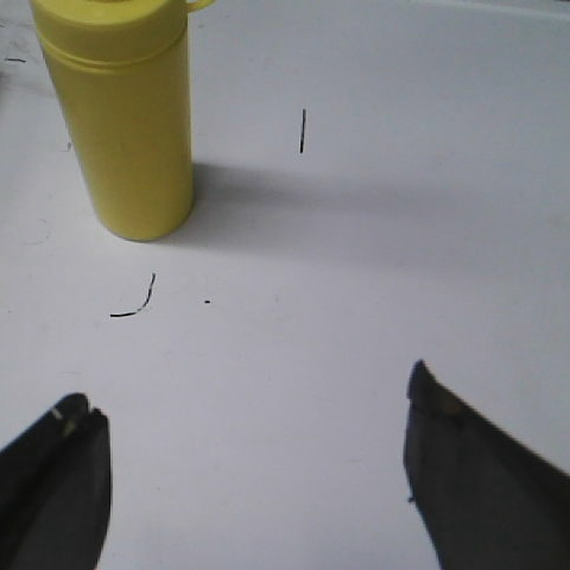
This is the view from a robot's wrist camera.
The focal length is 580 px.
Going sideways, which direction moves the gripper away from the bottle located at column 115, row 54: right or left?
right
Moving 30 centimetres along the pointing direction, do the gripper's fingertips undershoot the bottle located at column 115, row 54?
no
